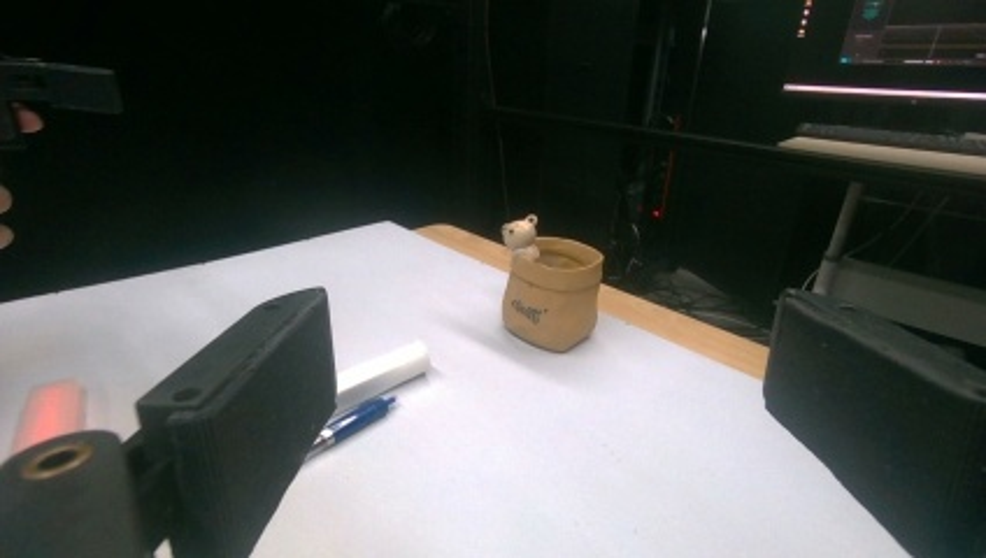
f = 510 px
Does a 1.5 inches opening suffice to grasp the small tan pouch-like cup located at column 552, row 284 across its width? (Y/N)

N

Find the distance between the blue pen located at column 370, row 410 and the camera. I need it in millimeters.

337 millimeters

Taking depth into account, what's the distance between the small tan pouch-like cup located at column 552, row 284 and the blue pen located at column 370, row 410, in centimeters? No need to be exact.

17 centimeters

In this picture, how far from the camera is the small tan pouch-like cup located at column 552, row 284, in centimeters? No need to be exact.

40 centimeters

